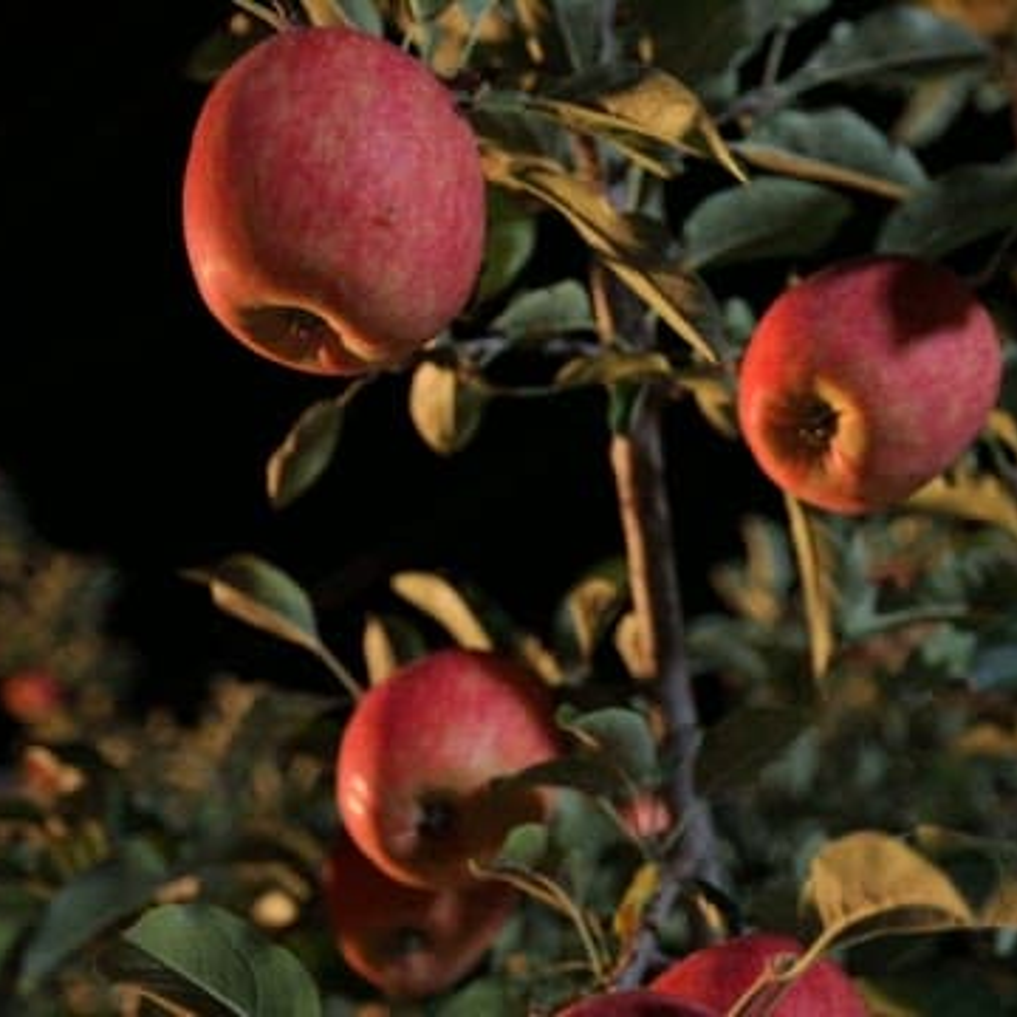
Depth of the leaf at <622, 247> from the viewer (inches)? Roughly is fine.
28
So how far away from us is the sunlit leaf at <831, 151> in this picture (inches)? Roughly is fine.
33
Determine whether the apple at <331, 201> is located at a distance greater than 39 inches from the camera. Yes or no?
No.
